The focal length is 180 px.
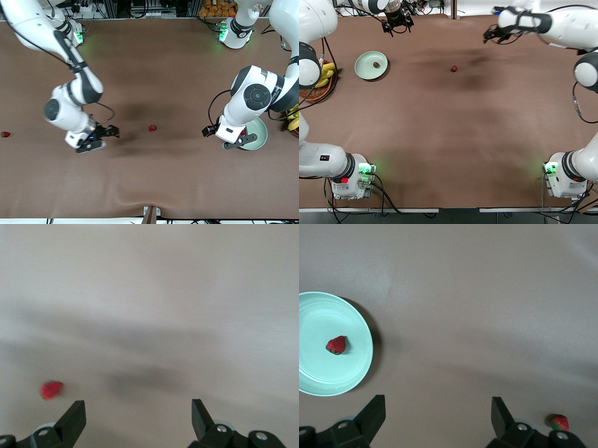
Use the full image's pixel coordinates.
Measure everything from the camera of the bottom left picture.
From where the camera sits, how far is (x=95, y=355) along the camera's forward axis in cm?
31.5

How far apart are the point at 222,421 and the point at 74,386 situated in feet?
0.832

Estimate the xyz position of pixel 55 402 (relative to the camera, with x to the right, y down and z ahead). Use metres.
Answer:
(-0.182, 0.126, 0.343)

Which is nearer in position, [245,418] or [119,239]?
[245,418]

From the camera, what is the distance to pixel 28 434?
357 mm

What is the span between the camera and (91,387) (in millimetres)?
317

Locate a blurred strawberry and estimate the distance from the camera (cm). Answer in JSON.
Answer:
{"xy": [51, 390], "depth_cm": 33.7}

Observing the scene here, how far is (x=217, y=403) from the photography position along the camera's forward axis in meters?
0.251

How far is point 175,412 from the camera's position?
269mm

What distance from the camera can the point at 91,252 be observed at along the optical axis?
318 mm

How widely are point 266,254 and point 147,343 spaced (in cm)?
20.0

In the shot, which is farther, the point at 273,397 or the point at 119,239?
the point at 119,239

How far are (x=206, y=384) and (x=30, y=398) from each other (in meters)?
0.346

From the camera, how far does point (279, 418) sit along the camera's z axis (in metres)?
0.227

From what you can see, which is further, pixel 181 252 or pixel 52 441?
pixel 181 252

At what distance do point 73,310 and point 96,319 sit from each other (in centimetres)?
5.2

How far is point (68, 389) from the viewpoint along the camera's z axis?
0.334 m

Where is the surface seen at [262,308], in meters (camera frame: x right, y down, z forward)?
(0.145, -0.036, 0.233)
